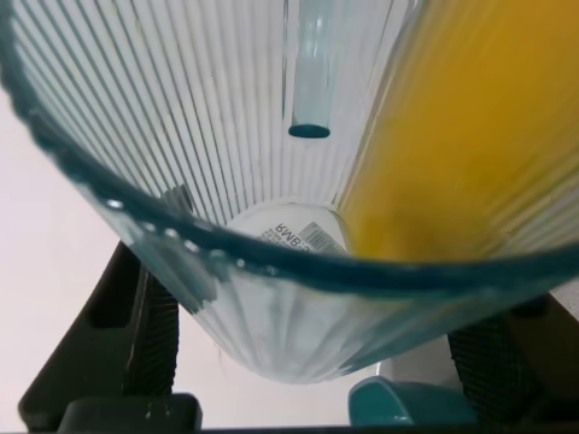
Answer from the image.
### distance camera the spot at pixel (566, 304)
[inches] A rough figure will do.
10 inches

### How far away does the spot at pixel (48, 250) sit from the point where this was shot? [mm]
409 millimeters

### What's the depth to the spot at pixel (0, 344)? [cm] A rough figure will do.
44 centimeters

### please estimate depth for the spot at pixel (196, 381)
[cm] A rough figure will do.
49 centimeters

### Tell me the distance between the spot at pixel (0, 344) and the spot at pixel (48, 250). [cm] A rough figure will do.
14 centimeters

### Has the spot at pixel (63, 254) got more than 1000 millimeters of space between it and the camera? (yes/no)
No

